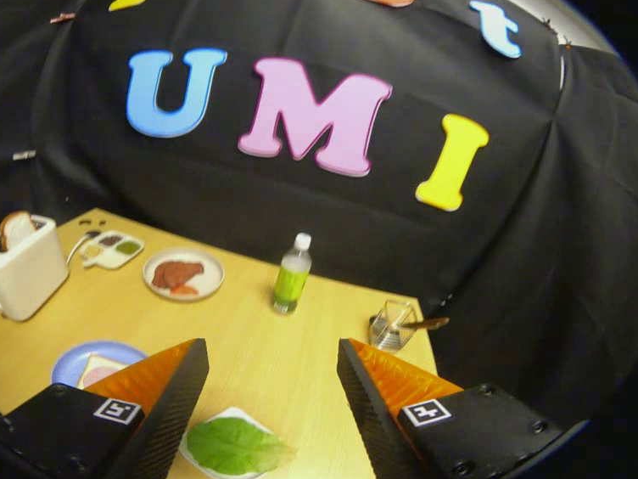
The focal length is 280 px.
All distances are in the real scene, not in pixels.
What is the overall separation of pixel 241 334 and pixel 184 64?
820mm

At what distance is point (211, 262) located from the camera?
2.282ft

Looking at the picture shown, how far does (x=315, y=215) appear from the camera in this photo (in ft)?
2.57

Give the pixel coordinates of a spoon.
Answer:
(428, 323)

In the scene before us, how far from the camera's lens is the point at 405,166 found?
0.71 meters

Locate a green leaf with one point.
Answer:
(238, 444)

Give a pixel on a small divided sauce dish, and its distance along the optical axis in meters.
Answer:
(114,249), 0.626 meters

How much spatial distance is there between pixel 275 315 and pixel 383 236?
1.357 ft

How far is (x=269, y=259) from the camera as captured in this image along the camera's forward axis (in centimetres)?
85.9

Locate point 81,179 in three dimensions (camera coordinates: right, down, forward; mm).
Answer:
(-906, -264, 757)

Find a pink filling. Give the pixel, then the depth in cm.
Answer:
(97, 372), 28.3 cm

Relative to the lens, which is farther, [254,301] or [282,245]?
[282,245]

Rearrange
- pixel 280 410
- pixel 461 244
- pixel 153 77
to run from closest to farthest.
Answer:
pixel 280 410, pixel 153 77, pixel 461 244

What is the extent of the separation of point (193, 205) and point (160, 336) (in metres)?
0.49

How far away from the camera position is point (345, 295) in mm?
717

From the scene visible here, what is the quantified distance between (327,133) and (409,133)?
0.720ft

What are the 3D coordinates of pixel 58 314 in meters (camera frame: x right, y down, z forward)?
(-0.532, 0.190, 0.365)

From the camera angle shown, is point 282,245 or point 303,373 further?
point 282,245

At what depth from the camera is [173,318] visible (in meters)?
0.50

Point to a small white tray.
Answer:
(240, 478)

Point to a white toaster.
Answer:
(21, 268)

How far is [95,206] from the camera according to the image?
0.82 m

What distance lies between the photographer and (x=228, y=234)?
82.7 centimetres
